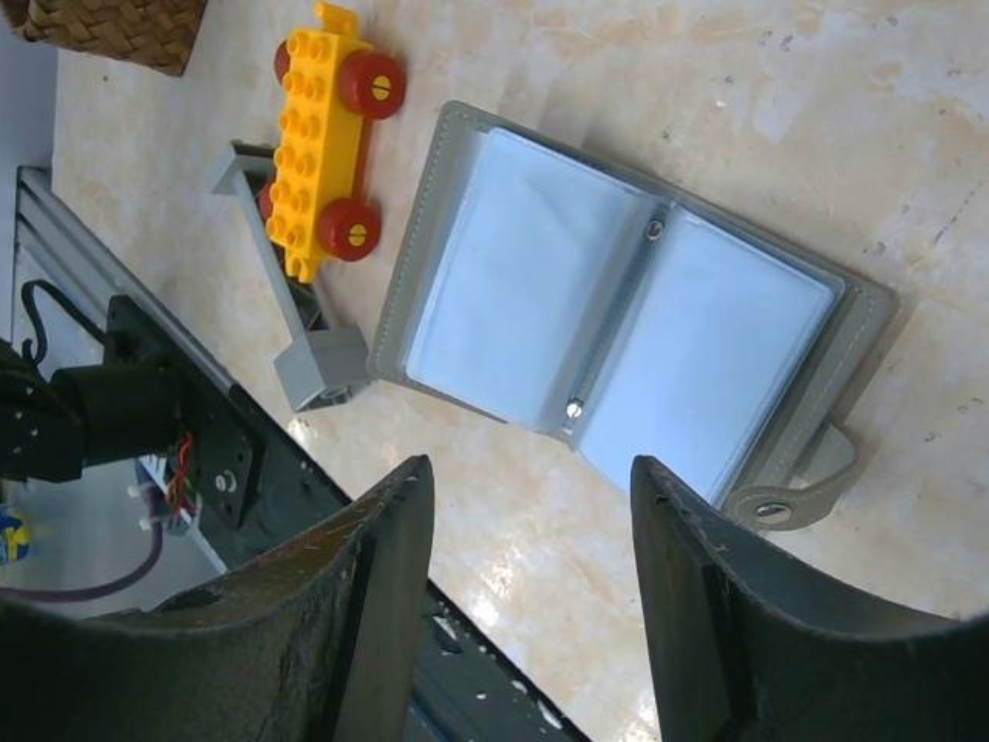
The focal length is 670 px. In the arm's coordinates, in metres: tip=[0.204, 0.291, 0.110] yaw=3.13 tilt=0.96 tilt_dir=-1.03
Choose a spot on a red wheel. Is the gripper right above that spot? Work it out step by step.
Red wheel: at (370, 78)
Where the gripper would land: (691, 419)
Offset right in the image ≈ -0.143 m
Offset up in the image ≈ 0.131 m
Image right, in the arm's axes = (cos(yaw), sin(yaw)) = (cos(3.13), sin(3.13)) = (-1.000, 0.012)
Image up, in the arm's axes = (-sin(yaw), cos(yaw)) = (-0.012, -1.000)
Move = offset right × image right + offset up × image up = -0.143 × (-1.000, 0.012) + 0.131 × (-0.012, -1.000) = (0.141, -0.133) m
New position = tip + move = (0.204, 0.291) + (0.141, -0.133) = (0.345, 0.158) m
Length of the move = √(0.141² + (-0.133)²) = 0.194 m
Lined up (within 0.02 m)? 0.194 ≥ 0.02, so no
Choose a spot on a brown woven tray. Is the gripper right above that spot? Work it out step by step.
Brown woven tray: at (138, 31)
Where the gripper would land: (691, 419)
Offset right in the image ≈ -0.303 m
Offset up in the image ≈ 0.180 m
Image right, in the arm's axes = (cos(yaw), sin(yaw)) = (cos(3.13), sin(3.13)) = (-1.000, 0.012)
Image up, in the arm's axes = (-sin(yaw), cos(yaw)) = (-0.012, -1.000)
Move = offset right × image right + offset up × image up = -0.303 × (-1.000, 0.012) + 0.180 × (-0.012, -1.000) = (0.301, -0.184) m
New position = tip + move = (0.204, 0.291) + (0.301, -0.184) = (0.505, 0.107) m
Length of the move = √(0.301² + (-0.184)²) = 0.353 m
Lined up (within 0.02 m)? 0.353 ≥ 0.02, so no
